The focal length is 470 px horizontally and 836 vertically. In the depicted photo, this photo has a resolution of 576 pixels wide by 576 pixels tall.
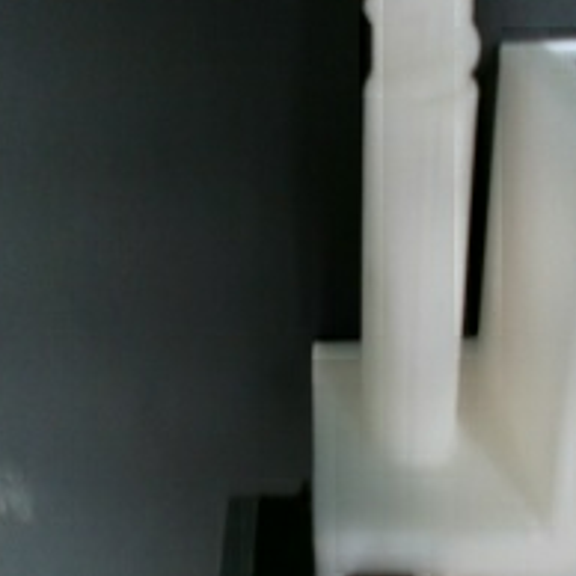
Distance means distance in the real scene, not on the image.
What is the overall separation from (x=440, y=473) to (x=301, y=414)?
3.6 cm

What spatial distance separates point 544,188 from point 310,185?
0.037 m

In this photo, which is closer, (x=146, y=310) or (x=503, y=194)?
(x=503, y=194)

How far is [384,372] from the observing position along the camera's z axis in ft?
0.210

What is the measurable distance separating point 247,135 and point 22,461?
0.212 ft

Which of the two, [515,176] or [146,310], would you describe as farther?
[146,310]

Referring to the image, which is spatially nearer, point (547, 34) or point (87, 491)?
point (547, 34)

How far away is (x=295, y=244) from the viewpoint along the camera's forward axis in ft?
0.282

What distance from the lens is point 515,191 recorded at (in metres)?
0.067

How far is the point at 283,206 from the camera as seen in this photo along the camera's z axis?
3.32 inches

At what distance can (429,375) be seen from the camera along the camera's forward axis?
0.063 m

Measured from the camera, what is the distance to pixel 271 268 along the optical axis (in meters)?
0.087

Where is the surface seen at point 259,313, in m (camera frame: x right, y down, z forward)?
(-0.005, 0.003, 0.090)

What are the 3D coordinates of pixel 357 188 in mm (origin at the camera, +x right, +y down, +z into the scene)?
(12, -10, 83)

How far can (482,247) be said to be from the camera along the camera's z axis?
0.255 ft

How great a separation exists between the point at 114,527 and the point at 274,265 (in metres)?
0.051

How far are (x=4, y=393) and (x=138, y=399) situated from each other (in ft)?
0.091

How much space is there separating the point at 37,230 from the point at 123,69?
25 millimetres

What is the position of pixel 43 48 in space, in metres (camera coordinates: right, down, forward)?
(-0.041, -0.023, 0.080)

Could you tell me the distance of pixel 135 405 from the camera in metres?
0.096

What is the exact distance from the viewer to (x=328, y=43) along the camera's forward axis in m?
0.077
